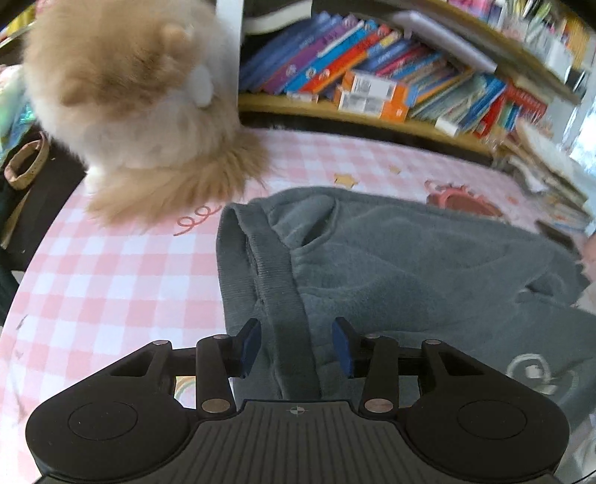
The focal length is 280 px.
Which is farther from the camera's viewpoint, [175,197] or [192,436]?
[175,197]

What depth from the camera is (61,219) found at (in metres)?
0.25

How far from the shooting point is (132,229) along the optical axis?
25.7 centimetres

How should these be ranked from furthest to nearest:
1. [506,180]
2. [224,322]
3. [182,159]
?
[506,180]
[182,159]
[224,322]

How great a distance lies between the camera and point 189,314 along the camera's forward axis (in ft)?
0.68

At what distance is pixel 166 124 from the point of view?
25.2 centimetres

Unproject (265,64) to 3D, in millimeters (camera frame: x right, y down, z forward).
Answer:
(-63, -366, 434)

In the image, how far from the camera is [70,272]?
209 mm

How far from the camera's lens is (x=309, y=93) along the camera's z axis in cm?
47.8

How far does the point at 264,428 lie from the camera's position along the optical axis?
52mm

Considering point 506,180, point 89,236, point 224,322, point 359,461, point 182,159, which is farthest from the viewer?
point 506,180

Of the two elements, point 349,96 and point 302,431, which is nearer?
point 302,431

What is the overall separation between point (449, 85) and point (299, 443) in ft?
2.27

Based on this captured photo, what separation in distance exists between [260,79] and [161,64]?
324 millimetres

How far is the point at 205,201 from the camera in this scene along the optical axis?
11.75 inches

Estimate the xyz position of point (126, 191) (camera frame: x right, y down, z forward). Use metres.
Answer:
(-0.197, -0.076, 0.270)

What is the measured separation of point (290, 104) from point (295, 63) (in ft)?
0.30

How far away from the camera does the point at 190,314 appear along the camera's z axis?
208 millimetres

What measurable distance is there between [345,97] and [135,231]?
1.378 ft

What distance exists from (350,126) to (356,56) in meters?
0.15

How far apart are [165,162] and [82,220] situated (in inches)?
4.92

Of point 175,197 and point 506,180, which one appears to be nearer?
point 175,197

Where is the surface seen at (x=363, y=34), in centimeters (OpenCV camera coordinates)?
(12.5, -43.0, 39.6)
